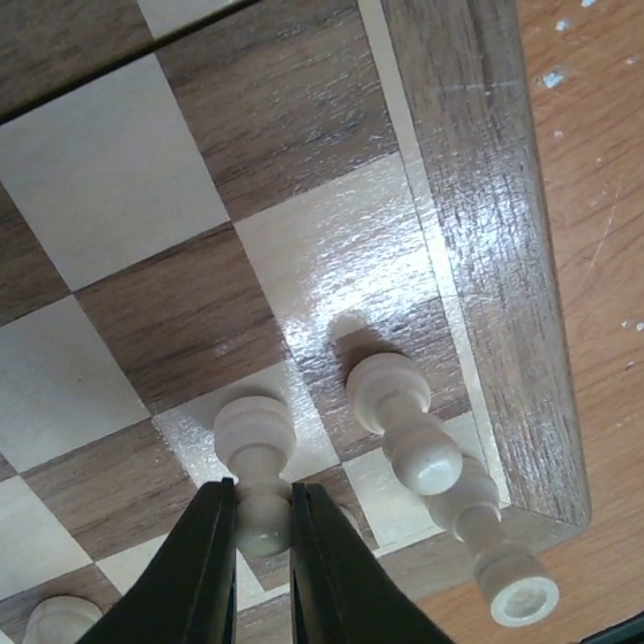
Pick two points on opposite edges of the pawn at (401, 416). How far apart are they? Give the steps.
True size ≈ 2.8 cm
Opposite edges: (366, 358), (445, 489)
Size in the image = √((445 − 366)² + (489 − 358)²) = 153 px
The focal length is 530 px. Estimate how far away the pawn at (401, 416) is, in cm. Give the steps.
Depth = focal length × true size / size in the image = 530 × 2.8 / 153 = 9.7 cm
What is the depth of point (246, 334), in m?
0.099
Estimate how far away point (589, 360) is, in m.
0.143
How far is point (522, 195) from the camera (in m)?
0.094
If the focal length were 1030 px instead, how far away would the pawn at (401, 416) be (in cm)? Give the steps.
Depth = focal length × true size / size in the image = 1030 × 2.8 / 153 = 18.8 cm
